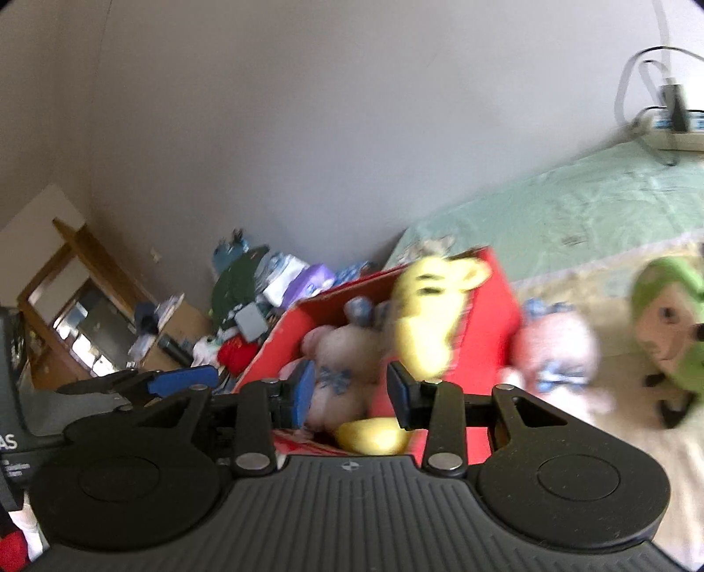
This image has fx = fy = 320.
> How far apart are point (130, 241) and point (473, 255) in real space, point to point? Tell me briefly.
About 206.3 cm, straight-line.
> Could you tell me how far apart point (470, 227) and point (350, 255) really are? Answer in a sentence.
They're about 43.0 cm apart.
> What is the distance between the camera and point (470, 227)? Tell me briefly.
Looks like 56.3 cm.
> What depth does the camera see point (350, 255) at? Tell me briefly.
93.3 cm or so.
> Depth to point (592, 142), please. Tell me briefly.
42.9 cm from the camera.
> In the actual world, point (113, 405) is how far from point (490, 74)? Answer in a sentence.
That's roughly 65.2 cm.
